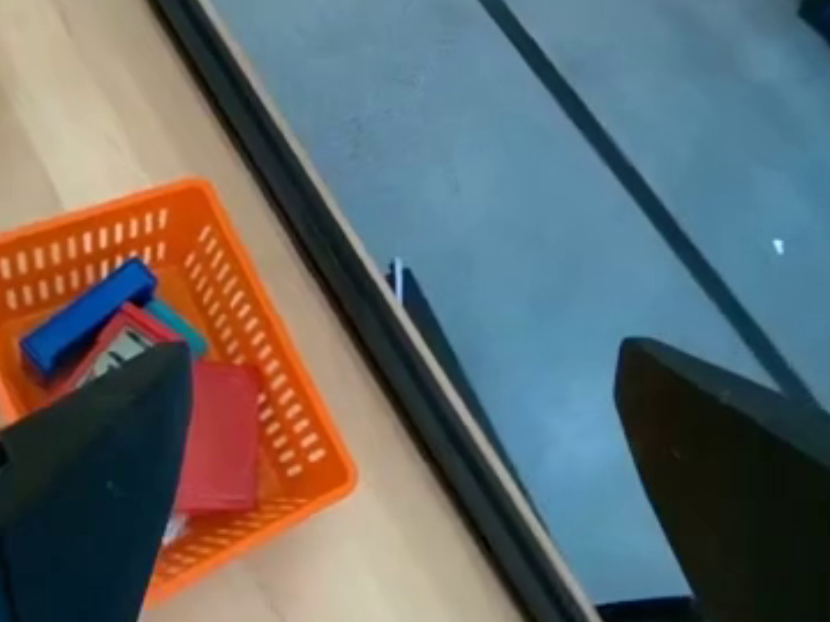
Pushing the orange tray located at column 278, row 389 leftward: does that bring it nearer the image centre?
No

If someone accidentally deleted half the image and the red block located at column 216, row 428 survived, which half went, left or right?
Right

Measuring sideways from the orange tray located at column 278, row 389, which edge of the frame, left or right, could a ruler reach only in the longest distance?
Right

